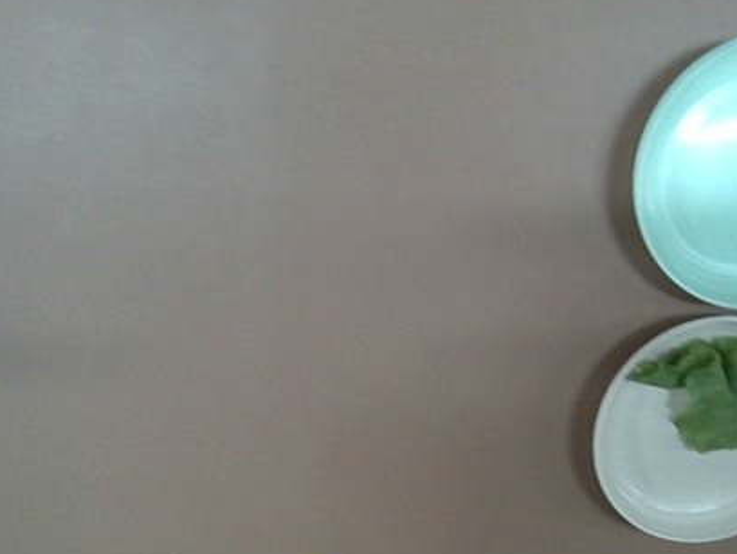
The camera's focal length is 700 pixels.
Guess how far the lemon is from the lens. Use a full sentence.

This image doesn't seem to have a lemon in it.

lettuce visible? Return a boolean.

True

